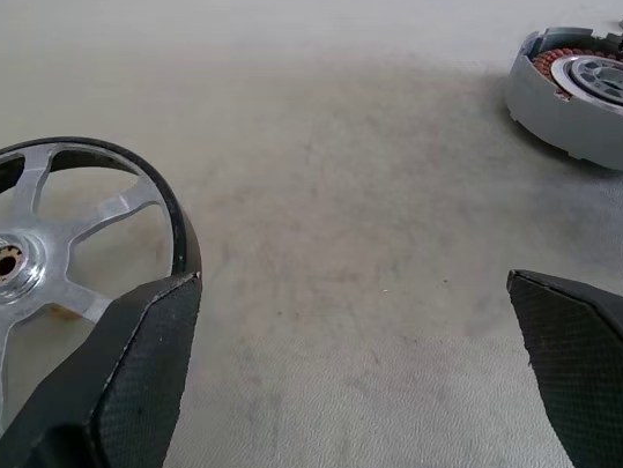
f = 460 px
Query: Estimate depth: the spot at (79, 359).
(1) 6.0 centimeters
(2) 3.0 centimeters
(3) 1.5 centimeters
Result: (1)
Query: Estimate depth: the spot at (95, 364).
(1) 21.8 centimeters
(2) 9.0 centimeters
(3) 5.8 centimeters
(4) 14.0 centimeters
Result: (3)
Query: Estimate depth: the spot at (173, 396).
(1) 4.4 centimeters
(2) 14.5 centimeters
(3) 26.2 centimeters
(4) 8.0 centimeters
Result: (4)
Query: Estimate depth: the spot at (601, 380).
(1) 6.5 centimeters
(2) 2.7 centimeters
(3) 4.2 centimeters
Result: (1)
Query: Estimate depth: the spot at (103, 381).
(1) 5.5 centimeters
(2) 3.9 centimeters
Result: (1)
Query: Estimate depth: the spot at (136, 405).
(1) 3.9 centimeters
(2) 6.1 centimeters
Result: (2)
